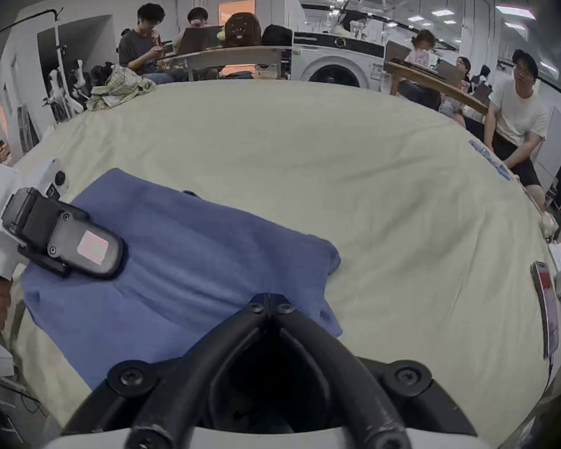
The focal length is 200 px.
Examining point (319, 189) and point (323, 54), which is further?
point (323, 54)

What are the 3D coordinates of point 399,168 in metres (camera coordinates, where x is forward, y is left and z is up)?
(0.245, -0.171, 0.076)

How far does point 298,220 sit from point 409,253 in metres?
0.108

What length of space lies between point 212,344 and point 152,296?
0.089 meters

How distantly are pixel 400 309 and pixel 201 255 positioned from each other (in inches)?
6.11

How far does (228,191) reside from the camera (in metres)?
0.195

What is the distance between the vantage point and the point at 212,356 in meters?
0.058

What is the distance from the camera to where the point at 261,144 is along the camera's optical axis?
0.262 meters

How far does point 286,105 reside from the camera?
1.317ft

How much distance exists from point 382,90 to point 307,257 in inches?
54.83

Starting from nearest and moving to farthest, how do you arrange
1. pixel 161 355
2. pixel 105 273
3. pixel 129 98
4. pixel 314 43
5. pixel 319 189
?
pixel 161 355 < pixel 105 273 < pixel 319 189 < pixel 129 98 < pixel 314 43

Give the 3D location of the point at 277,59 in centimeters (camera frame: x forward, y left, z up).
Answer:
(104.2, 0.3, 111.5)

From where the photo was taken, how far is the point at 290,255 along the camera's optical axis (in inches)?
5.26

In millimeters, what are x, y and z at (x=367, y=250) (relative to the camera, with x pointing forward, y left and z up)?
(159, -74, -22)

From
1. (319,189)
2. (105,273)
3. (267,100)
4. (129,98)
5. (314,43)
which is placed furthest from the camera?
(314,43)

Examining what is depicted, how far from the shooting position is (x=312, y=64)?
3.125ft

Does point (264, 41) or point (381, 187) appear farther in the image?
point (264, 41)

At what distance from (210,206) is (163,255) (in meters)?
0.056

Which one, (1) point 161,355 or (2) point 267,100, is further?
(2) point 267,100

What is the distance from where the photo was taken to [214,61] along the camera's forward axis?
1.052 meters

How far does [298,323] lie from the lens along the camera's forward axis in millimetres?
79

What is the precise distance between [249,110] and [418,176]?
34.2 centimetres

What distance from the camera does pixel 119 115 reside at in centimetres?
41.3
